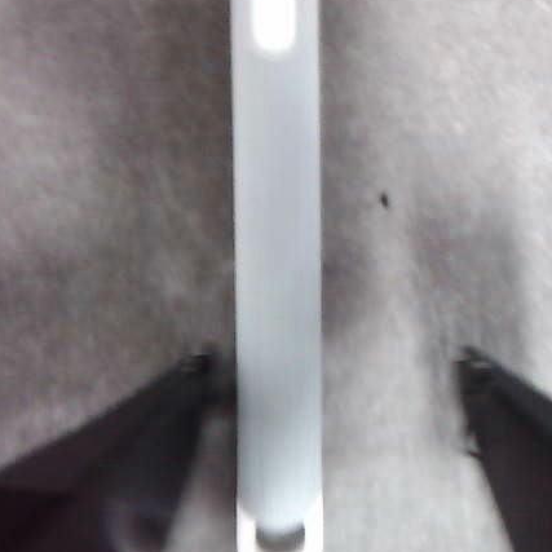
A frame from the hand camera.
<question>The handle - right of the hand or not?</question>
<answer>no</answer>
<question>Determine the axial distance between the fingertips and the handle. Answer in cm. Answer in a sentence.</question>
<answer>In the pointing direction, the distance still to close between the jaws and the handle is 1.0 centimeters.</answer>
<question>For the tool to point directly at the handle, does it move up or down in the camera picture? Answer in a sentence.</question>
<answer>For the jaws to point directly at the handle, the camera frame direction is up.</answer>
